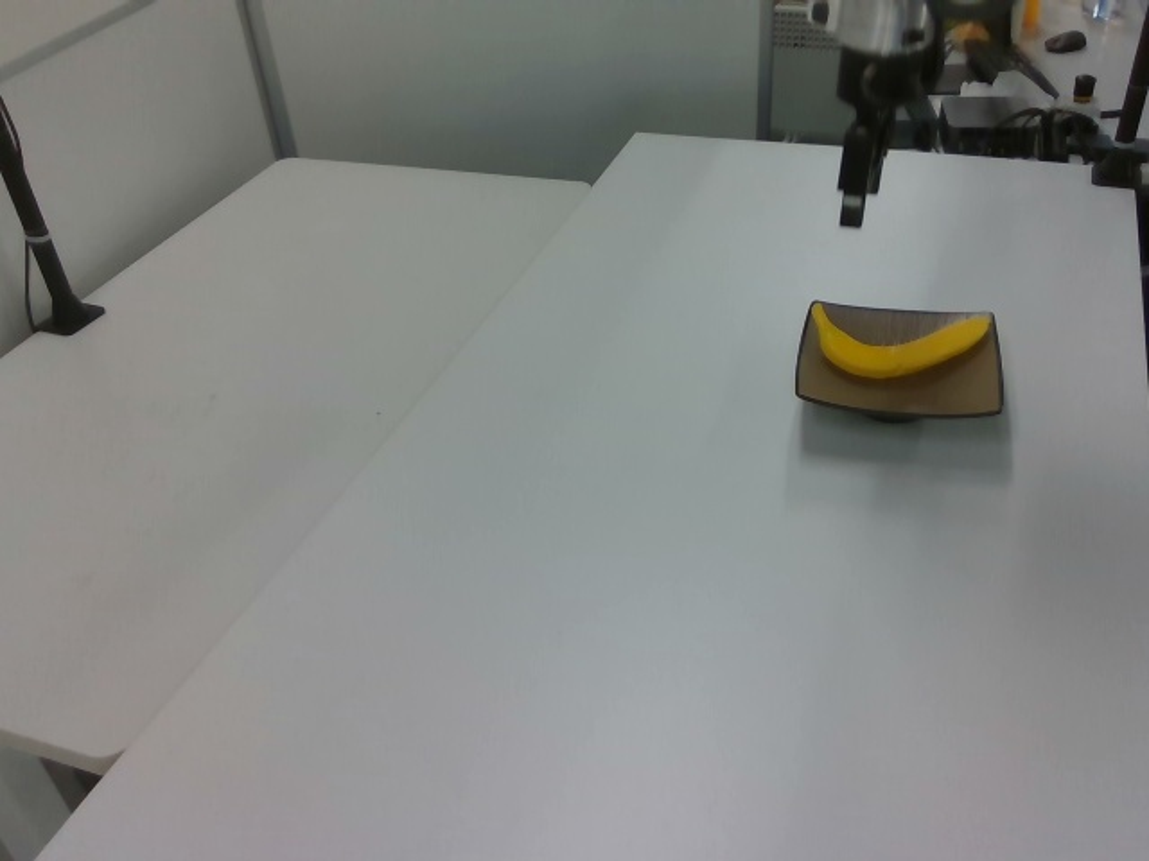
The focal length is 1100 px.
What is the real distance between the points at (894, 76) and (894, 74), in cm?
0.2
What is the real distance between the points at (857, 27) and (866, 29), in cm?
0.9
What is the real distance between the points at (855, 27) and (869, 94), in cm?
6.2
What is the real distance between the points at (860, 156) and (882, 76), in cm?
7.4
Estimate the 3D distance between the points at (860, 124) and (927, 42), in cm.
9.1
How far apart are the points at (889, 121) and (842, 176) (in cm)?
9.1
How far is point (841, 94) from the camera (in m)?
1.048
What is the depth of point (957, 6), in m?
0.868
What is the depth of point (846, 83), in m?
1.036
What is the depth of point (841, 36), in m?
1.018
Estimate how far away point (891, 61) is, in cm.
101.1
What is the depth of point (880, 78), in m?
1.013
